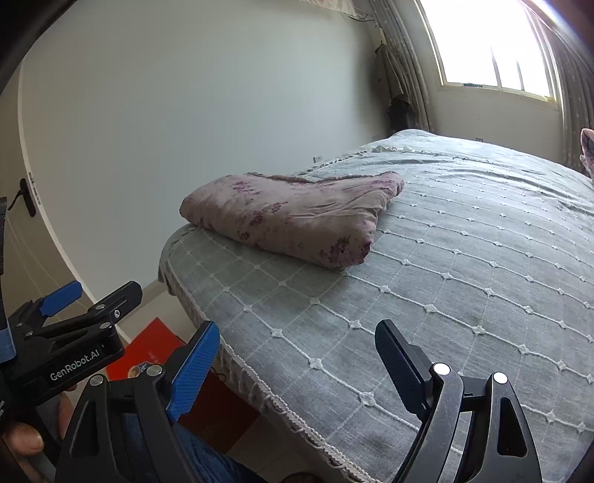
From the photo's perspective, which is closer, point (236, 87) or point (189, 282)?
point (189, 282)

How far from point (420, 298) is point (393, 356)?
0.686 feet

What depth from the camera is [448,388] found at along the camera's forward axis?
0.061 metres

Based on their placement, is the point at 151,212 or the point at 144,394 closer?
the point at 144,394

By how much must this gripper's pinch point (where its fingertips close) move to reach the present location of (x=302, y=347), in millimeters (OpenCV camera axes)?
(4, 64, 126)

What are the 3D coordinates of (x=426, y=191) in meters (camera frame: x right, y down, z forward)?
(0.333, -0.183, 0.513)

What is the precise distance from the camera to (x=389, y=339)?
9.8cm

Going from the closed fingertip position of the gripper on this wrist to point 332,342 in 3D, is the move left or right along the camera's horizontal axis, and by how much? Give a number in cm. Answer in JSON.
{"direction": "right", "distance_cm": 3.8}

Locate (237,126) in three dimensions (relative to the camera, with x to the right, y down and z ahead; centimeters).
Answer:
(-37.1, -82.5, 119.4)

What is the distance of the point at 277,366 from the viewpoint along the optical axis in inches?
9.46

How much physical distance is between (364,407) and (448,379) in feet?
0.483

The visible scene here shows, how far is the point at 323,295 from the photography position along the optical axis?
0.317 meters

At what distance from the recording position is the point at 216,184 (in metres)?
0.619

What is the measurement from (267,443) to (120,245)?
1178 millimetres

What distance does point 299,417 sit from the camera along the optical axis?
0.186 m

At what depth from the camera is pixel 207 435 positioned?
39.8 centimetres

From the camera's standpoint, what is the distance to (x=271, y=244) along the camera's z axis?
0.396 meters

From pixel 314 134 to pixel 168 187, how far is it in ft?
3.678

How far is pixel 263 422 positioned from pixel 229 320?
0.423 m

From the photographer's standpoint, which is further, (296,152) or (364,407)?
(296,152)

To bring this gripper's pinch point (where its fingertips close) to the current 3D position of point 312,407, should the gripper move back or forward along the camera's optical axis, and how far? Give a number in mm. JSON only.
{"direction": "forward", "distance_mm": 62}

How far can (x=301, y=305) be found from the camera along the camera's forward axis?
1.016ft

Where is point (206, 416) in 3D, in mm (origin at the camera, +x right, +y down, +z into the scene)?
(-204, 344, 393)

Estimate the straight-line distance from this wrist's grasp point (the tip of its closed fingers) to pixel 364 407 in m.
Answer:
0.128

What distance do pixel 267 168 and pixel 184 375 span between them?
1.518 meters

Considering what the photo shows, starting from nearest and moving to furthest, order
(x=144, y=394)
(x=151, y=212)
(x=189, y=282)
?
(x=144, y=394), (x=189, y=282), (x=151, y=212)

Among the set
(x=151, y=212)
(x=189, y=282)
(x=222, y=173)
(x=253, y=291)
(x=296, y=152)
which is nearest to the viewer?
(x=253, y=291)
